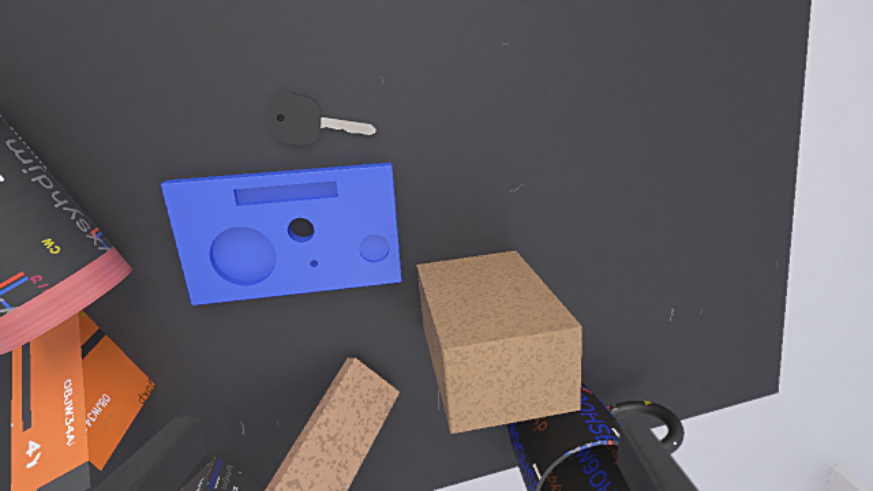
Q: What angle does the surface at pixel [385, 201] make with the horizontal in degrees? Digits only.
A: 0
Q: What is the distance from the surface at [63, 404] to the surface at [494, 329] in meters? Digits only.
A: 0.23
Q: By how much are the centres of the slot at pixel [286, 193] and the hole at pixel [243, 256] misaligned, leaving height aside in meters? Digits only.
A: 0.05
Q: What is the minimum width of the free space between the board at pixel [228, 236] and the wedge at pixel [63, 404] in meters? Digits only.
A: 0.06
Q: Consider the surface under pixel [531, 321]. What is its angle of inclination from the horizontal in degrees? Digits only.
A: 90
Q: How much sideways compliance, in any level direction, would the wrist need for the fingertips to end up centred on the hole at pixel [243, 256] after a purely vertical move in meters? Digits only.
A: 0.08
